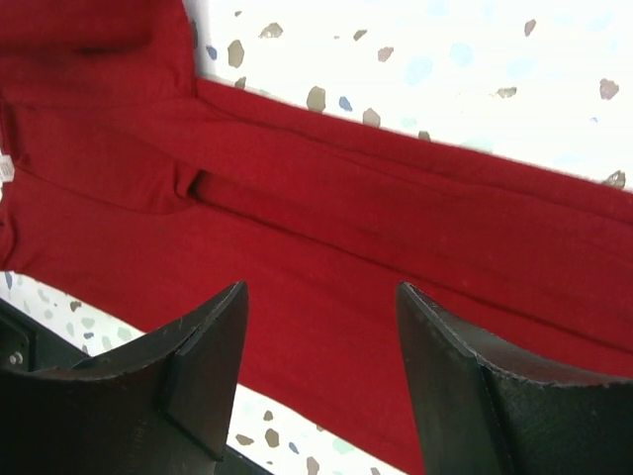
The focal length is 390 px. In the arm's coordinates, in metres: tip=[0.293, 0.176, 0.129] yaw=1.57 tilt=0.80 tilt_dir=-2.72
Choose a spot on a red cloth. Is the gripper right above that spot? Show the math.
Red cloth: at (165, 187)
Where the gripper would land: (390, 244)
Error right in the image ≈ -0.178 m
Error up in the image ≈ 0.035 m
Image right, in the arm's axes = (cos(yaw), sin(yaw)) = (cos(1.57), sin(1.57)) = (0.001, 1.000)
Image up, in the arm's axes = (-sin(yaw), cos(yaw)) = (-1.000, 0.001)
Move = error right · image right + error up · image up = -0.178 · (0.001, 1.000) + 0.035 · (-1.000, 0.001) = (-0.035, -0.178) m
New position = tip + move = (0.293, 0.176) + (-0.035, -0.178) = (0.258, -0.002) m
Distance to move = √((-0.035)² + (-0.178)²) = 0.181 m
Lined up (within 0.02 m)? 0.181 ≥ 0.02, so no
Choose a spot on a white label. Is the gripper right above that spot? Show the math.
White label: at (7, 170)
Where the gripper would land: (390, 244)
Error right in the image ≈ -0.384 m
Error up in the image ≈ 0.049 m
Image right, in the arm's axes = (cos(yaw), sin(yaw)) = (cos(1.57), sin(1.57)) = (0.001, 1.000)
Image up, in the arm's axes = (-sin(yaw), cos(yaw)) = (-1.000, 0.001)
Move = error right · image right + error up · image up = -0.384 · (0.001, 1.000) + 0.049 · (-1.000, 0.001) = (-0.049, -0.384) m
New position = tip + move = (0.293, 0.176) + (-0.049, -0.384) = (0.244, -0.208) m
Distance to move = √((-0.049)² + (-0.384)²) = 0.387 m
Lined up (within 0.02 m)? 0.387 ≥ 0.02, so no
